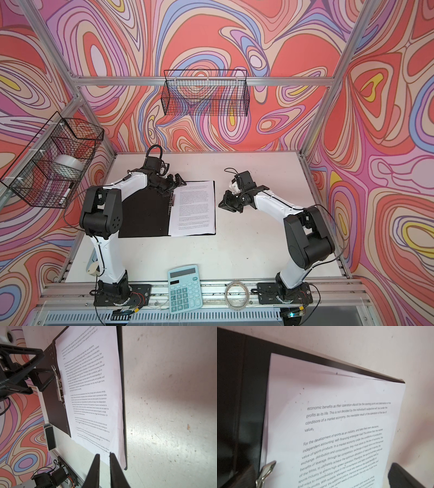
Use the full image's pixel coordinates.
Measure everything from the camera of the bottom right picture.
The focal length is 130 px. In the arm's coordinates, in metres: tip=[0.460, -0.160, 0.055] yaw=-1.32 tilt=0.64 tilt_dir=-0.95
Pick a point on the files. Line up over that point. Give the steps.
Files: at (334, 395)
Where the gripper would land: (294, 446)
Gap right in the image ≈ 0.046 m
Gap up in the image ≈ 0.040 m
Image right, in the arm's axes = (cos(yaw), sin(yaw)) = (cos(-1.32), sin(-1.32)) = (0.248, -0.969)
Image up, in the arm's axes = (-sin(yaw), cos(yaw)) = (0.969, 0.248)
Move = gap right * image right + gap up * image up = 0.046 * (0.248, -0.969) + 0.040 * (0.969, 0.248) = (0.050, -0.035) m
Target = tip + move = (0.460, -0.160) + (0.050, -0.035) = (0.510, -0.195) m
Length of the move = sqrt(0.050^2 + (-0.035)^2) = 0.061 m
Lined up before the move (within 0.02 m)? 0.061 >= 0.02, so no
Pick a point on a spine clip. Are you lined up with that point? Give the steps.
Spine clip: at (265, 478)
Where the gripper would land: (294, 446)
Gap right in the image ≈ -0.028 m
Gap up in the image ≈ -0.019 m
Image right, in the arm's axes = (cos(yaw), sin(yaw)) = (cos(-1.32), sin(-1.32)) = (0.248, -0.969)
Image up, in the arm's axes = (-sin(yaw), cos(yaw)) = (0.969, 0.248)
Move = gap right * image right + gap up * image up = -0.028 * (0.248, -0.969) + (-0.019) * (0.969, 0.248) = (-0.025, 0.022) m
Target = tip + move = (0.460, -0.160) + (-0.025, 0.022) = (0.435, -0.138) m
Length of the move = sqrt((-0.025)^2 + 0.022^2) = 0.033 m
Lined up (within 0.02 m)? 0.033 >= 0.02, so no
